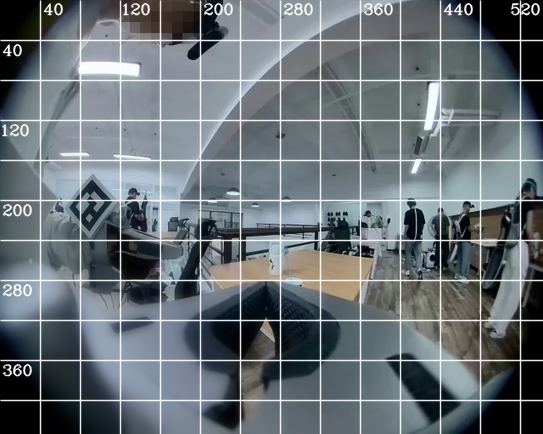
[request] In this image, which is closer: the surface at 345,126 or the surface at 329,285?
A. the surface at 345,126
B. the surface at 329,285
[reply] B
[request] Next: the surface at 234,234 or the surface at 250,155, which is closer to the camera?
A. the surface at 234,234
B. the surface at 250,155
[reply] A
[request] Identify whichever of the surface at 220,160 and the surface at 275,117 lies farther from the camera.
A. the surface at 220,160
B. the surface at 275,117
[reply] A
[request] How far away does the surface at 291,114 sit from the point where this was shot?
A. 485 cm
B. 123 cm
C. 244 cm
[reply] C
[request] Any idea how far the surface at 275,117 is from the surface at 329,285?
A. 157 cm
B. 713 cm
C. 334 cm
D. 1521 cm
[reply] C
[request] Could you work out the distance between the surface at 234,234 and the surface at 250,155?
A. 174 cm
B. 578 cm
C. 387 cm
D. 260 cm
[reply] C
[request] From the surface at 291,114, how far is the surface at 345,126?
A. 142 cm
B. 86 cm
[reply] A
